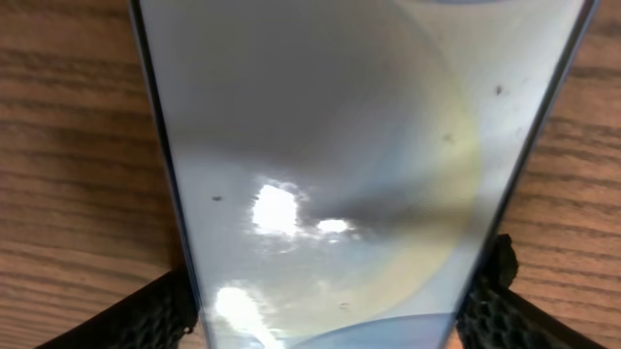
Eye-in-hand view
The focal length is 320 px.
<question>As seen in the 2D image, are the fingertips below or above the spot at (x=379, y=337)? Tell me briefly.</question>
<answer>The fingertips appear above the spot at (x=379, y=337) in the 2D image.</answer>
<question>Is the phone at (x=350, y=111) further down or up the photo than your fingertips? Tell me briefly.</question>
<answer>In the photo, the phone at (x=350, y=111) appears further up.</answer>
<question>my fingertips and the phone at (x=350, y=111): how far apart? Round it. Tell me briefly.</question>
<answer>0.06 m from the fingertips.</answer>
